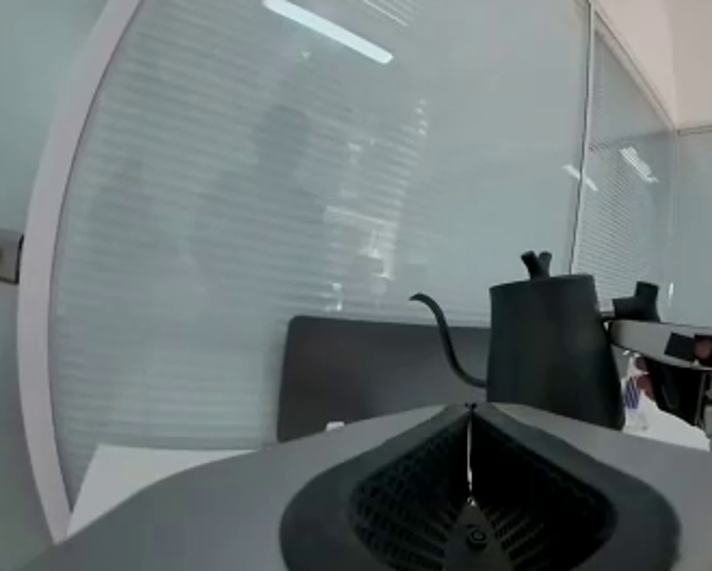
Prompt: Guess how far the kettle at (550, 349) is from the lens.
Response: 23.5 cm

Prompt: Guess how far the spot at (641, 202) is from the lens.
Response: 114.7 cm

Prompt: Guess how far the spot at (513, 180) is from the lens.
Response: 77.7 cm

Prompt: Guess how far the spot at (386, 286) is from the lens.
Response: 67.6 cm

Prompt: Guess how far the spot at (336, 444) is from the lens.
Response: 9.2 cm

